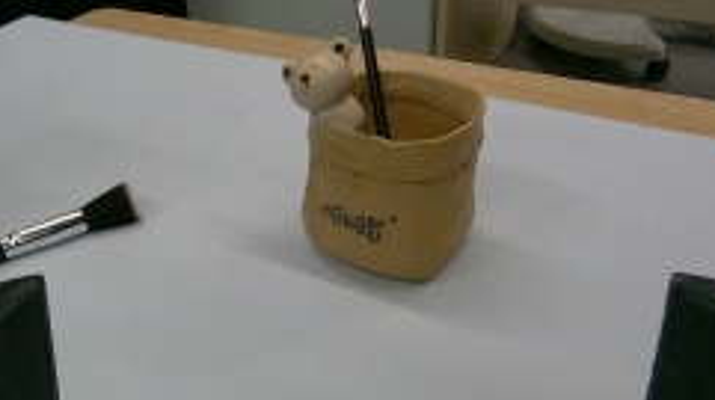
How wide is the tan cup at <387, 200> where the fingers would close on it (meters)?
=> That'd be about 0.074 m.
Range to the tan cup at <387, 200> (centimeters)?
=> About 27.8 cm from the camera.
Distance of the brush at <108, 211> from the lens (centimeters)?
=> Looks like 35.9 cm.
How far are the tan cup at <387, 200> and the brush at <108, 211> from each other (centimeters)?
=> I'd say 16.4 cm.
